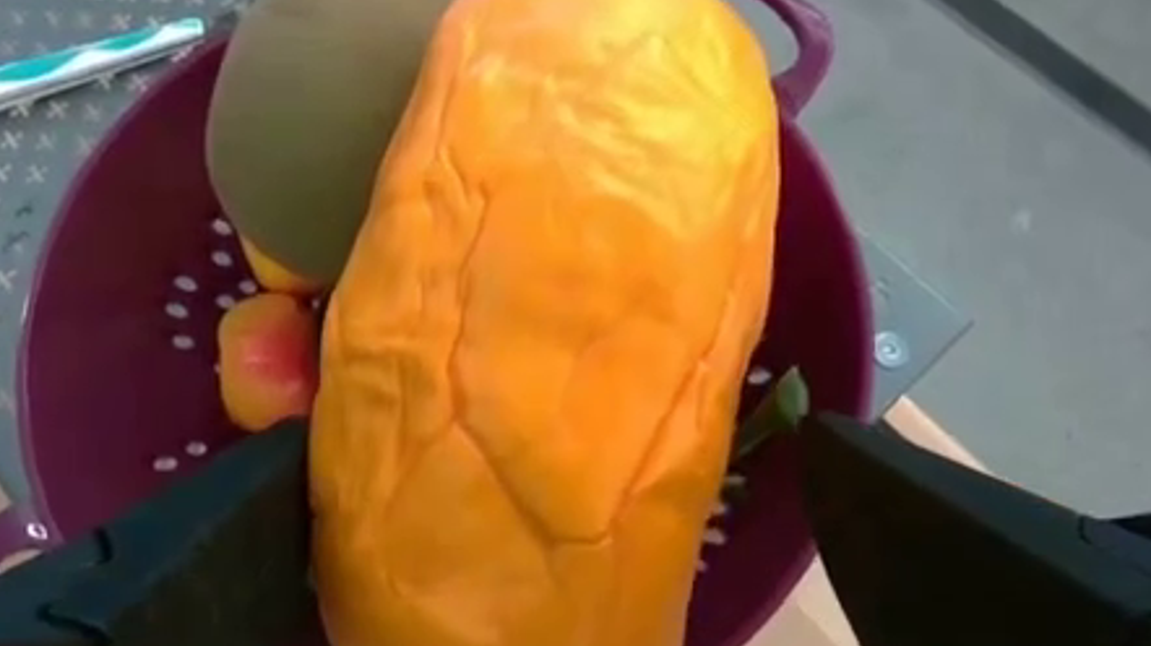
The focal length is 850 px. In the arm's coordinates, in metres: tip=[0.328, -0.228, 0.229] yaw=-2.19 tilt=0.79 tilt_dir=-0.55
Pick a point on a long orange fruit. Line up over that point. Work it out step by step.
Long orange fruit: at (542, 345)
Going straight down, the gripper lands at: (580, 460)
Error right in the image ≈ -0.004 m
Error up in the image ≈ 0.004 m
Image right, in the arm's axes = (cos(yaw), sin(yaw)) = (cos(-2.19), sin(-2.19)) = (-0.580, -0.814)
Image up, in the arm's axes = (-sin(yaw), cos(yaw)) = (0.814, -0.580)
Move = error right × image right + error up × image up = -0.004 × (-0.580, -0.814) + 0.004 × (0.814, -0.580) = (0.006, 0.001) m
New position = tip + move = (0.328, -0.228) + (0.006, 0.001) = (0.334, -0.227) m
Distance to move = √(0.006² + 0.001²) = 0.006 m
Lined up before moving (within 0.02 m)? 0.006 < 0.02, so yes
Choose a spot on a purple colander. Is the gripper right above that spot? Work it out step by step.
Purple colander: at (92, 345)
Going straight down, the gripper lands at: (580, 460)
Error right in the image ≈ -0.091 m
Error up in the image ≈ 0.033 m
Image right, in the arm's axes = (cos(yaw), sin(yaw)) = (cos(-2.19), sin(-2.19)) = (-0.580, -0.814)
Image up, in the arm's axes = (-sin(yaw), cos(yaw)) = (0.814, -0.580)
Move = error right × image right + error up × image up = -0.091 × (-0.580, -0.814) + 0.033 × (0.814, -0.580) = (0.080, 0.055) m
New position = tip + move = (0.328, -0.228) + (0.080, 0.055) = (0.408, -0.173) m
Distance to move = √(0.080² + 0.055²) = 0.097 m
Lined up (within 0.02 m)? 0.097 ≥ 0.02, so no
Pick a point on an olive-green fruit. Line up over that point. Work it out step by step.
Olive-green fruit: at (311, 87)
Going straight down, the gripper lands at: (580, 460)
Error right in the image ≈ -0.041 m
Error up in the image ≈ 0.061 m
Image right, in the arm's axes = (cos(yaw), sin(yaw)) = (cos(-2.19), sin(-2.19)) = (-0.580, -0.814)
Image up, in the arm's axes = (-sin(yaw), cos(yaw)) = (0.814, -0.580)
Move = error right × image right + error up × image up = -0.041 × (-0.580, -0.814) + 0.061 × (0.814, -0.580) = (0.073, -0.002) m
New position = tip + move = (0.328, -0.228) + (0.073, -0.002) = (0.401, -0.230) m
Distance to move = √(0.073² + (-0.002)²) = 0.073 m
Lined up before moving (within 0.02 m)? 0.073 ≥ 0.02, so no
